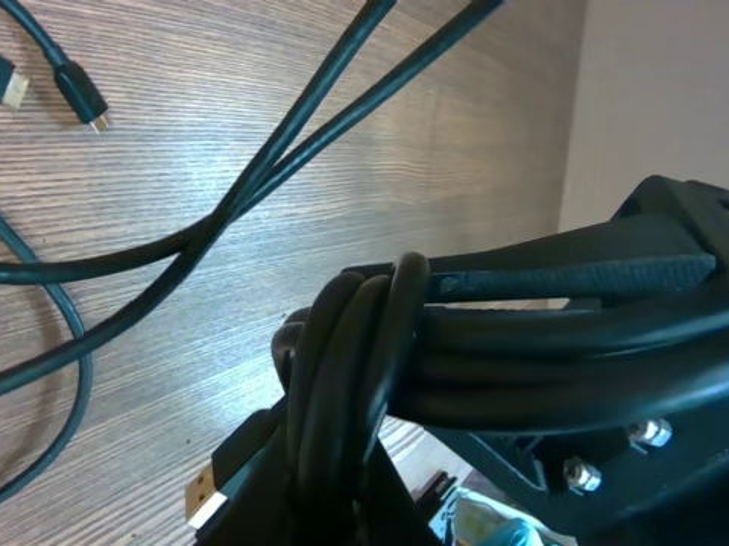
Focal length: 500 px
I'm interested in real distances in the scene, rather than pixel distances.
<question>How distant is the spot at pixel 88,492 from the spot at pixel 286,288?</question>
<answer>15.8cm.</answer>
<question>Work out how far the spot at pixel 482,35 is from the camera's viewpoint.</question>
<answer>49.6cm.</answer>
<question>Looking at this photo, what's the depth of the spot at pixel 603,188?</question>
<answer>81.1cm.</answer>
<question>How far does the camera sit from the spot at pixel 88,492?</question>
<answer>22.8cm.</answer>
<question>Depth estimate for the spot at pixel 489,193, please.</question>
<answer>58.1cm.</answer>
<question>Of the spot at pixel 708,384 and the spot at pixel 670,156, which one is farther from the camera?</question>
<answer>The spot at pixel 670,156.</answer>
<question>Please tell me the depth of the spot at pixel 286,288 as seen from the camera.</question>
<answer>32.2cm.</answer>
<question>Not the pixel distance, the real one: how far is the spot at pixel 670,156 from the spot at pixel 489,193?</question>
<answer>36.0cm.</answer>
